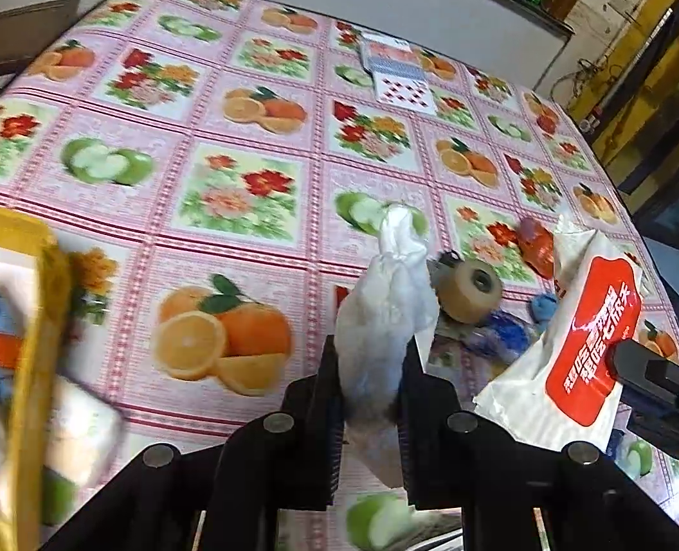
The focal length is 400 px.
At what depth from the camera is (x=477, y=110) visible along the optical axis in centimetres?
54.0

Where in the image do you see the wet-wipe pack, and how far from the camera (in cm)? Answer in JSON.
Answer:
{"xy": [575, 337], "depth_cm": 14.2}

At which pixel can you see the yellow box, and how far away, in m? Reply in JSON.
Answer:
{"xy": [38, 311], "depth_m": 0.155}

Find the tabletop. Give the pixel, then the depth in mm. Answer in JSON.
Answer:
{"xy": [234, 131], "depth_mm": 347}

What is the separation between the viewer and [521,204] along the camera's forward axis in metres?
0.437

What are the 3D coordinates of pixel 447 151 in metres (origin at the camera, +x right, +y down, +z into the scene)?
(0.128, -0.147, 0.442)

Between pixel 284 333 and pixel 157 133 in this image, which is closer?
pixel 284 333

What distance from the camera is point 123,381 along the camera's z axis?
206 millimetres

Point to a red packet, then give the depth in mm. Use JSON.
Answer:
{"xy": [539, 244], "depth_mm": 361}

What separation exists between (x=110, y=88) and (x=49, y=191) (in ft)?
0.448

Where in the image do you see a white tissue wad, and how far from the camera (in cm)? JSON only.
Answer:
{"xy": [388, 311], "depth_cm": 10.2}

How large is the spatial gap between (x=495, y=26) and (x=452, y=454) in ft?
4.871

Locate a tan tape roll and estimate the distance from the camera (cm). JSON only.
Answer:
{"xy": [469, 289], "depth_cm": 20.7}

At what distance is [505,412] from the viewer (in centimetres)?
13.2

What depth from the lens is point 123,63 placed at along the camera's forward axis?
330 millimetres

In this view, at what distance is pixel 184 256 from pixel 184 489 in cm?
21.8

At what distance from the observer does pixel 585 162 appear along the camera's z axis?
576 mm

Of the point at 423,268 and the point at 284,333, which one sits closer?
the point at 423,268

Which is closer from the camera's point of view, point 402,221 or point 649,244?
point 402,221

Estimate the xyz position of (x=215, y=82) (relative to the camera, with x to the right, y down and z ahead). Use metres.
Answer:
(-0.137, -0.204, 0.376)

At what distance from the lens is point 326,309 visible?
0.918 ft

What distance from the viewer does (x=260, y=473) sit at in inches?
2.58

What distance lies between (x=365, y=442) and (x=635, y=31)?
67.75 inches
